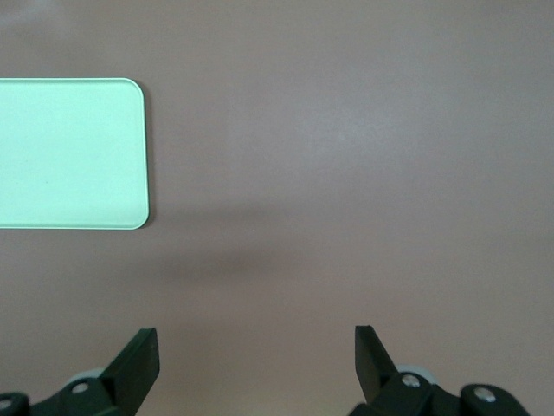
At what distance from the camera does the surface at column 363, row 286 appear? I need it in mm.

618 mm.

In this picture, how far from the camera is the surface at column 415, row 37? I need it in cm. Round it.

56 cm.

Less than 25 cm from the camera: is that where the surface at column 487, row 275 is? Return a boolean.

False

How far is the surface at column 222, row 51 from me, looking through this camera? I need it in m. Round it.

0.57 m.

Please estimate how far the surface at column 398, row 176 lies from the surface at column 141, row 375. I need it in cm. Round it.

54 cm.

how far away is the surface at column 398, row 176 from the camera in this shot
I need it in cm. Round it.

59 cm.

